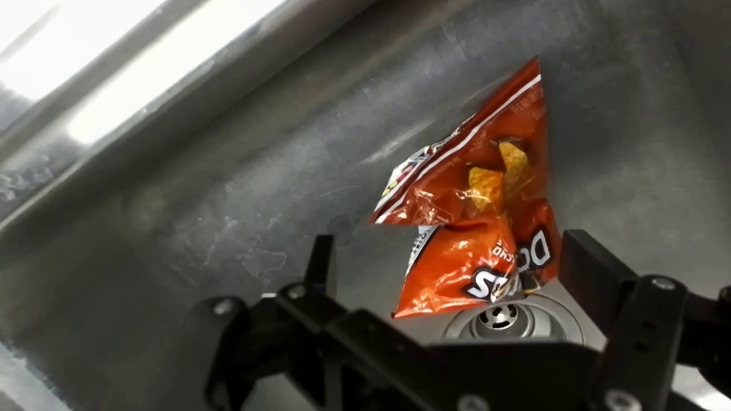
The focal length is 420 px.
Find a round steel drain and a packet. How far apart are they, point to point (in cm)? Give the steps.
Round steel drain: at (531, 317), depth ≈ 34.8 cm
Packet: at (465, 189), depth ≈ 21.4 cm
Offset across the image ≈ 13.5 cm
Depth offset = 34.8 − 21.4 = 13.4 cm
Total distance = √(offset across the image² + depth offset²) = √(13.5² + 13.4²) = 19.0 cm
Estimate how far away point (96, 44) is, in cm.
13.7
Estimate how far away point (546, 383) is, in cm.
8.3
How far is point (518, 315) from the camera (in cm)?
35.4
